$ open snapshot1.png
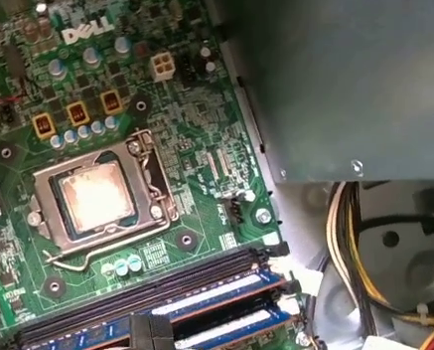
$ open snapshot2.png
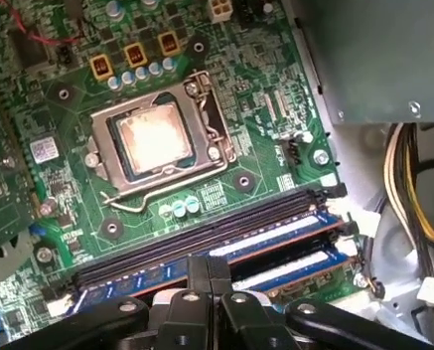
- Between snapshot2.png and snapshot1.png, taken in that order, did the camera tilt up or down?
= up
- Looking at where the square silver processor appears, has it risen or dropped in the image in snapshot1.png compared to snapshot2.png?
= dropped
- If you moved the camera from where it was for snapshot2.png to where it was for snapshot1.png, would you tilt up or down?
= up
